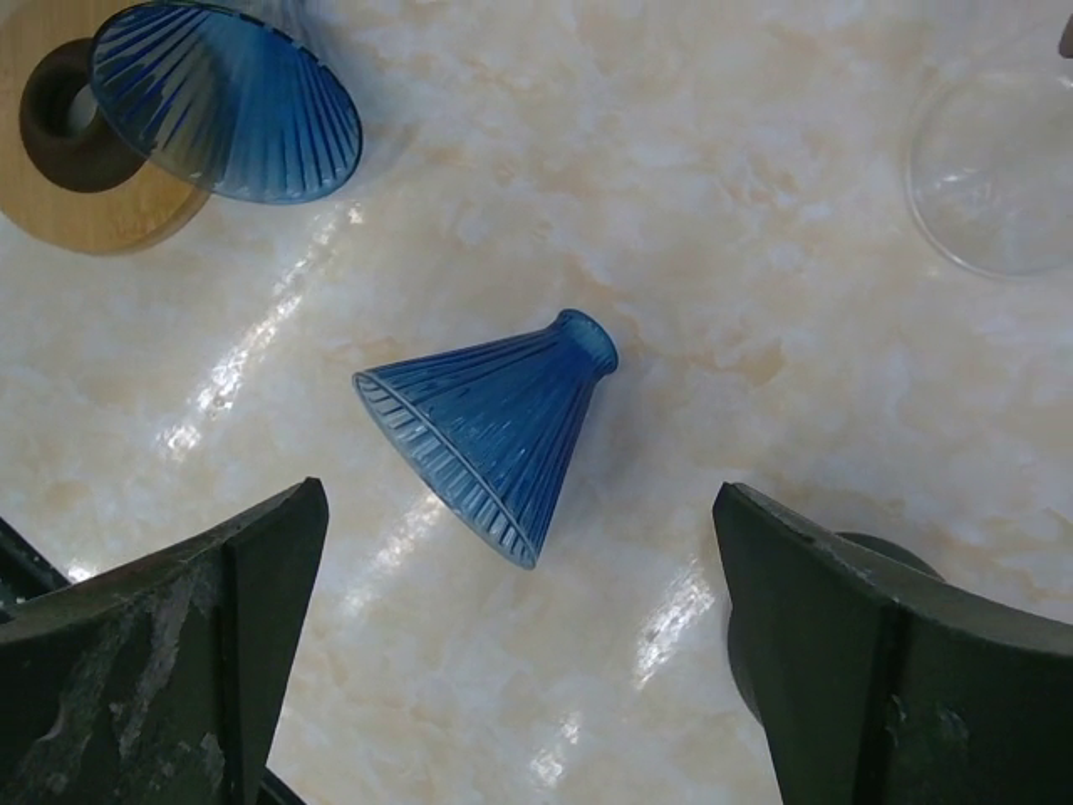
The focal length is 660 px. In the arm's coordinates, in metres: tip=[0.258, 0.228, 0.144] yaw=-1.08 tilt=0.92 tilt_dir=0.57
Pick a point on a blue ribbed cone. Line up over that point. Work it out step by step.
Blue ribbed cone: at (487, 418)
Spot straight below the gripper: (545, 478)
Gap right in the image ≈ -0.019 m
Gap up in the image ≈ 0.019 m
Image right, in the arm's axes = (cos(yaw), sin(yaw)) = (cos(-1.08), sin(-1.08)) = (0.471, -0.882)
Image up, in the arm's axes = (-sin(yaw), cos(yaw)) = (0.882, 0.471)
Move = gap right · image right + gap up · image up = -0.019 · (0.471, -0.882) + 0.019 · (0.882, 0.471) = (0.008, 0.026) m
Target = tip + move = (0.258, 0.228) + (0.008, 0.026) = (0.266, 0.254) m
Length of the move = √(0.008² + 0.026²) = 0.027 m
Already lined up (within 0.02 m)? 0.027 ≥ 0.02, so no
